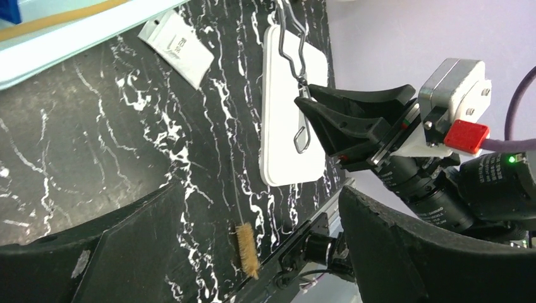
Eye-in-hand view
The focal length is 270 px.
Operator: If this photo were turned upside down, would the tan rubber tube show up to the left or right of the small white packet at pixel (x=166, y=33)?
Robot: right
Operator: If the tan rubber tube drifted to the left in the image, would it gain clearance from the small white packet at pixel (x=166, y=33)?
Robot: yes
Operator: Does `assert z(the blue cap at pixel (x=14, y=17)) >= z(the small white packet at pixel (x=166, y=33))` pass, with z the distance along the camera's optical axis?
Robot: no
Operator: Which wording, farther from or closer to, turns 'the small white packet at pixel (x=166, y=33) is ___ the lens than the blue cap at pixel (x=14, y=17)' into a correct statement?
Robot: farther from
